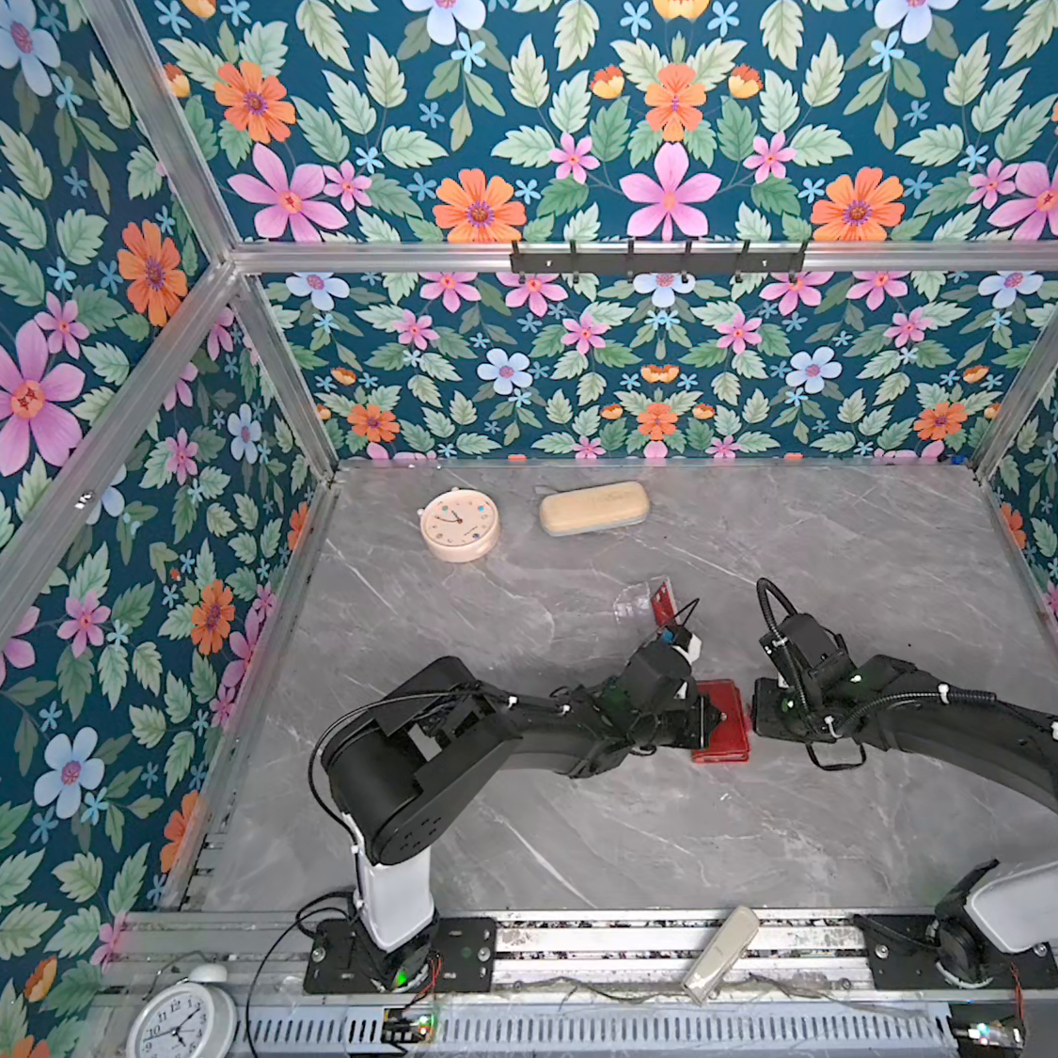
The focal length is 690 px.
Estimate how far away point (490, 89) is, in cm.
79.9
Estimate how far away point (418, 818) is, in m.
0.48
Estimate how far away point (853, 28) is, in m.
0.75
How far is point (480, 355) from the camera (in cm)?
109.8
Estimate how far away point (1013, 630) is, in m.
1.02
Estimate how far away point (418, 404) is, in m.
1.17
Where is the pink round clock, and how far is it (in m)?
(460, 524), 1.119 m
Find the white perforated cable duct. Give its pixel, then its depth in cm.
(318, 1029), 72.1 cm
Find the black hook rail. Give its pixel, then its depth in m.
(633, 263), 0.938 m
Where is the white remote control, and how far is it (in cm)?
(735, 933), 74.8 cm
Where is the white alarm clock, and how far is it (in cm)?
(195, 1016), 69.4 cm
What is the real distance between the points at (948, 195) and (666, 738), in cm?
78.3
